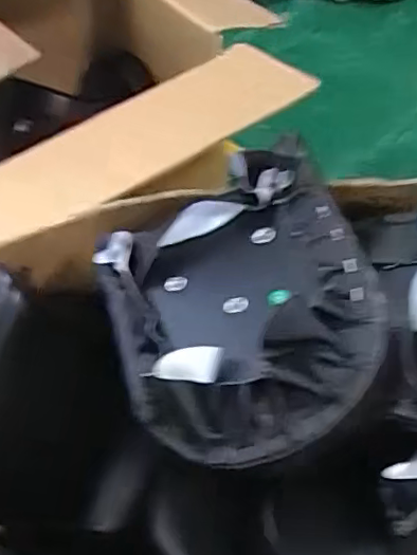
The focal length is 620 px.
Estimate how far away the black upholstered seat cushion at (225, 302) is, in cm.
40.9
